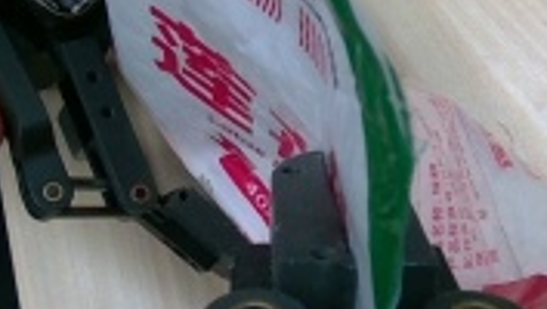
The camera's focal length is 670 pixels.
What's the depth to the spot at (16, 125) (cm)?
18.3 cm, roughly.
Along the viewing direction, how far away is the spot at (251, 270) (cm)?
9.1 cm, roughly.
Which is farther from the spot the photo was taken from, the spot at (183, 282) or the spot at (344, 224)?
The spot at (183, 282), by depth.
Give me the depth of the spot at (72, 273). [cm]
I'd say 24.0 cm.
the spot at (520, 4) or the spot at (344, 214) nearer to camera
That would be the spot at (344, 214).
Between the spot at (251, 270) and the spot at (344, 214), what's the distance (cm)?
They're about 1.5 cm apart.
